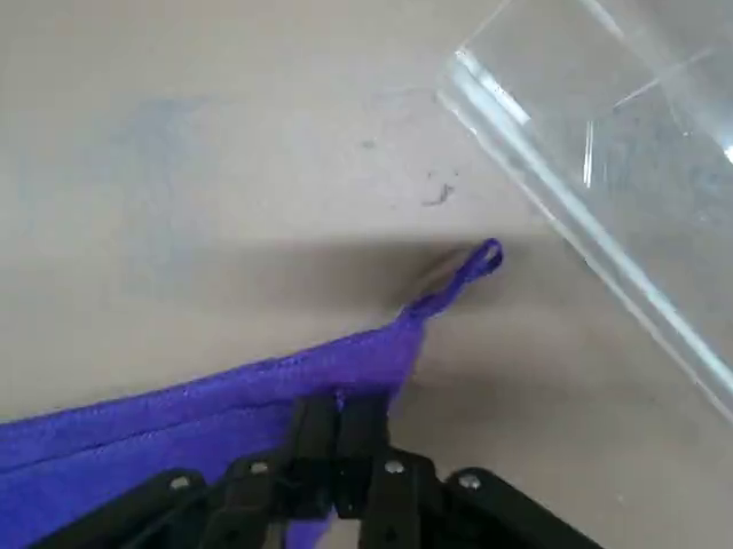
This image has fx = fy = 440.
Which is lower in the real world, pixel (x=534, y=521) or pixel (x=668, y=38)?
pixel (x=668, y=38)
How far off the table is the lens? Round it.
18 cm
